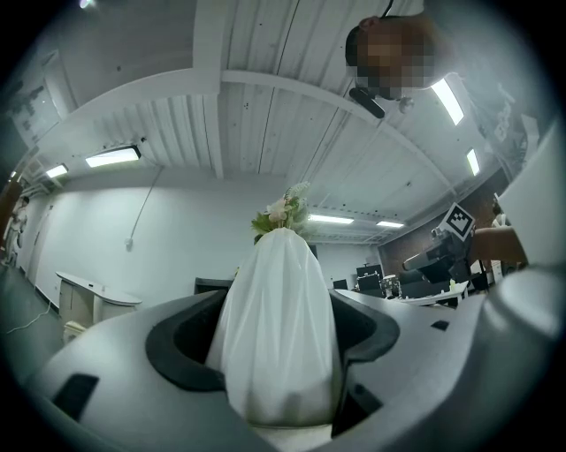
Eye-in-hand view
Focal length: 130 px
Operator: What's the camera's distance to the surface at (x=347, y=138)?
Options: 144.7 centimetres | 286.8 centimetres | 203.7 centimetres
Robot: 144.7 centimetres
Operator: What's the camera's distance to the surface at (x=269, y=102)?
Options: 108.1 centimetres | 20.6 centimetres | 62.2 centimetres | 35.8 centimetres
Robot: 108.1 centimetres
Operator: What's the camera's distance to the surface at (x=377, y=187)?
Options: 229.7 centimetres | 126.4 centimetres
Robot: 229.7 centimetres
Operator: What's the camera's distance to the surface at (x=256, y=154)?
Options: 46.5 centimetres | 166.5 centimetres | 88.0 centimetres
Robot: 166.5 centimetres
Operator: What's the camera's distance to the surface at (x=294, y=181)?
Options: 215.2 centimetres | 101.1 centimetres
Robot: 215.2 centimetres
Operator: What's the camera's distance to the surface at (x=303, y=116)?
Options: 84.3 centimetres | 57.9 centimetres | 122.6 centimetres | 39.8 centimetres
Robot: 122.6 centimetres
